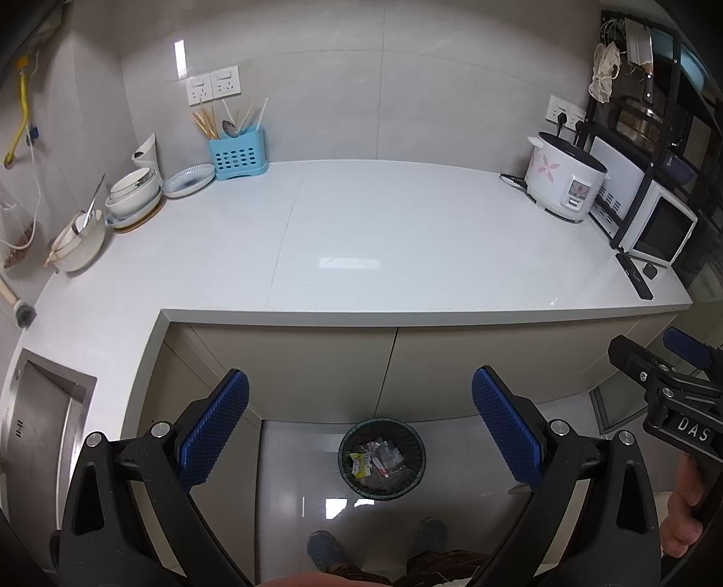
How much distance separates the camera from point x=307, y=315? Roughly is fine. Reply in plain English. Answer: 0.41 metres or so.
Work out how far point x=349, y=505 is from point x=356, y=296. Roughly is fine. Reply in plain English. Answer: The distance is about 0.90 metres.
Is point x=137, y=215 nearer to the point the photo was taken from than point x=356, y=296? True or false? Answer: False.
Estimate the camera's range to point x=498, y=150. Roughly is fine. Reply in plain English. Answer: Around 0.70 metres.
